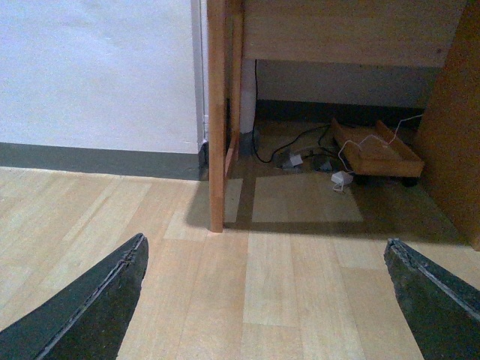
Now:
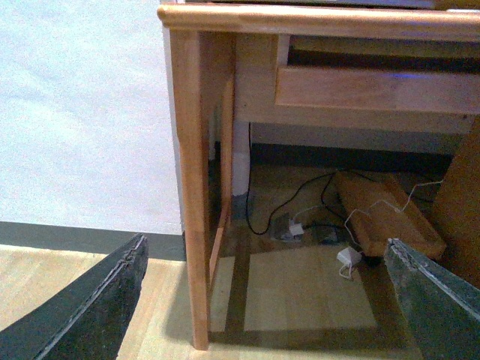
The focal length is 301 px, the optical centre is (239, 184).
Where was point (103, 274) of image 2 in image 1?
on the gripper
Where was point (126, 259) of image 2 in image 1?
on the gripper
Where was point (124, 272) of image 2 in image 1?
on the gripper
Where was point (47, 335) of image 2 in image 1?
on the gripper
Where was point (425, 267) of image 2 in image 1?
on the gripper
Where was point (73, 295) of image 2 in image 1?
on the gripper
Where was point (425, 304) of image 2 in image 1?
on the gripper
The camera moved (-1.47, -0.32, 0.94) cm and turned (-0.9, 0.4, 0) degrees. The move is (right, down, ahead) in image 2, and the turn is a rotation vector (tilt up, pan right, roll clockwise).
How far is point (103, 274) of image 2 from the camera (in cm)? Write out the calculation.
In image 1: it moves with the camera, so can't triangulate
Depth ≈ 7.6 cm
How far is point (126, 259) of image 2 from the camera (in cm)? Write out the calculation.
In image 1: it moves with the camera, so can't triangulate
Depth ≈ 8.4 cm
